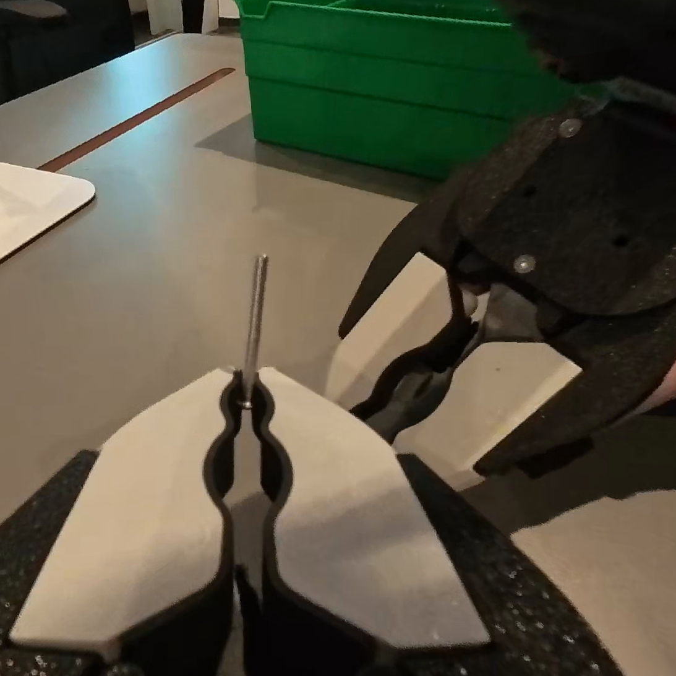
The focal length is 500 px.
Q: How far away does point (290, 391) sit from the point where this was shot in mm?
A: Around 115 millimeters.
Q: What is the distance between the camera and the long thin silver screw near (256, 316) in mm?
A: The camera is 131 millimeters from the long thin silver screw near (256, 316).
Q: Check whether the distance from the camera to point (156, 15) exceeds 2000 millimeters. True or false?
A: true
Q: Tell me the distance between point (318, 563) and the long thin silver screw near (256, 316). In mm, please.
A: approx 74 millimeters
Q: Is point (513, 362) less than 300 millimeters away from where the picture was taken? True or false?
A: true
